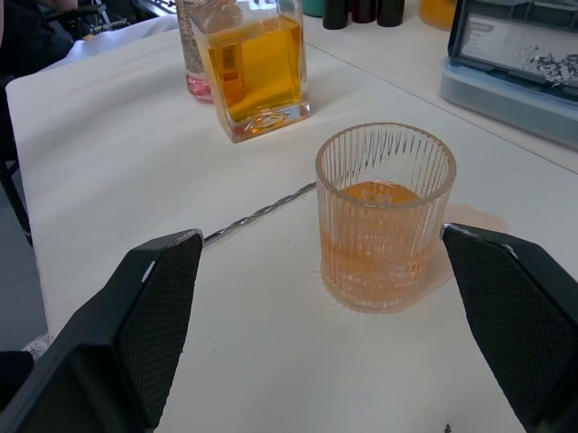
**Range to the point at (117, 308)? Tell me briefly.**
Its depth is about 6.1 cm.

**Checking: how far is the point at (274, 34) from my camera right now? Tell me briefly.**
The camera is 30.8 cm from the point at (274, 34).

**Estimate how far from the lens the point at (59, 244) is. Tell me briefly.**
It's about 28.4 cm away.

**Depth ordering question: the point at (159, 351) in front of the point at (219, 399) relative to the camera? Reply YES or NO.**
YES

**depth from camera for the point at (382, 190)
Tell me briefly.**
Maybe 21.9 cm.

**In this picture, how far from the camera is the point at (456, 62)? Tell me briefly.**
Roughly 35.9 cm from the viewpoint.

